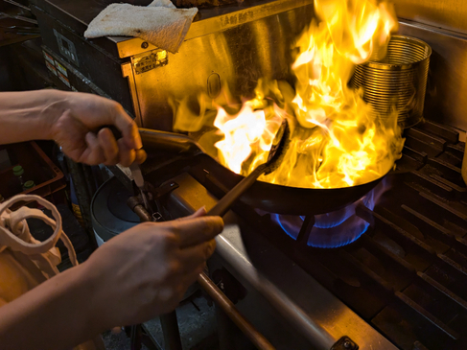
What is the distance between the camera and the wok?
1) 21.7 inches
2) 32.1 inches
2

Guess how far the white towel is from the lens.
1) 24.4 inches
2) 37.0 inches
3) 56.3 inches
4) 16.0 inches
2

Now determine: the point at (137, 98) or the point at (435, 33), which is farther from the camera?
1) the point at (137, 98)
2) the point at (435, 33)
2

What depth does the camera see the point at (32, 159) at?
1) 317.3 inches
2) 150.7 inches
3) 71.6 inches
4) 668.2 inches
3

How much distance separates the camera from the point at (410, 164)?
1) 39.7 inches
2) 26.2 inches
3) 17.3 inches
1

